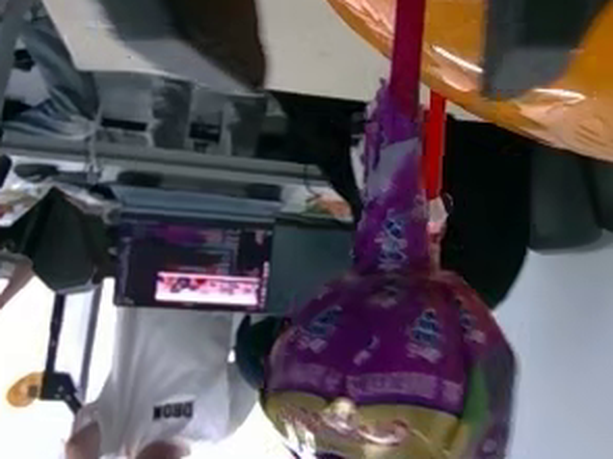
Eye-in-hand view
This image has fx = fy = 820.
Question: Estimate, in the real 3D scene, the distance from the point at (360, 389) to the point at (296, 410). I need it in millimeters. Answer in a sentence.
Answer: Measured point to point, the point at (360, 389) and the point at (296, 410) are 9 mm apart.

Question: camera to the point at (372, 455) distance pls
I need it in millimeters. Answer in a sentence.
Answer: From where the picture was taken, the point at (372, 455) is about 92 mm away.

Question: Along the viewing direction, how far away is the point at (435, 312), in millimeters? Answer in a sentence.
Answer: The distance between the camera and the point at (435, 312) comes out to 89 mm.

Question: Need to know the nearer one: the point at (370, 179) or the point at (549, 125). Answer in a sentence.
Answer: When the point at (370, 179) and the point at (549, 125) are compared by distance to the camera, the closer is the point at (370, 179).

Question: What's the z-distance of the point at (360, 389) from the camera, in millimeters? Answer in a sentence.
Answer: Judging by eye, the point at (360, 389) is 88 mm from the camera.

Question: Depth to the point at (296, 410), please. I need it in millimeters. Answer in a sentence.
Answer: In this image, the depth of the point at (296, 410) is roughly 94 mm.

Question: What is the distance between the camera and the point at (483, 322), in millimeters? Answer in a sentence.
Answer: Relative to the camera, the point at (483, 322) sits at a depth of 92 mm.

